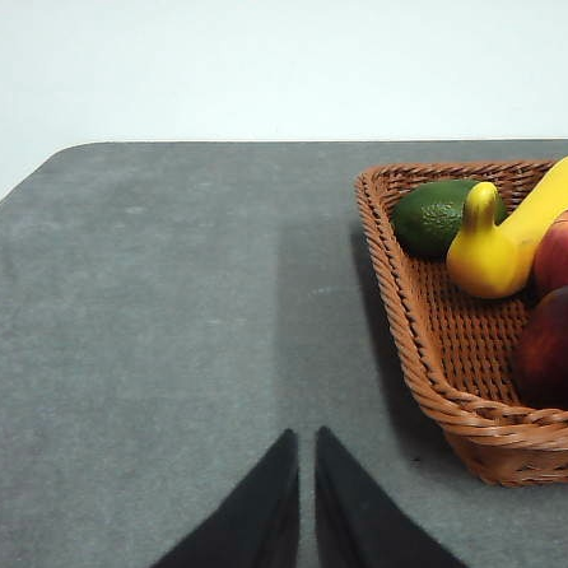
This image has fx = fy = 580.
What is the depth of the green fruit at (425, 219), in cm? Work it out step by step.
Real size ≈ 5.4 cm
Opposite edges: (412, 252), (441, 181)
Apparent size = sqrt((441 - 412)^2 + (252 - 181)^2) = 77 px
Distance = focal length * real size / apparent size = 580 * 5.4 / 77 = 40.7 cm
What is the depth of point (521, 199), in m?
0.45
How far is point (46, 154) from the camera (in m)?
0.71
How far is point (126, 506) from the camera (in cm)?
25.5
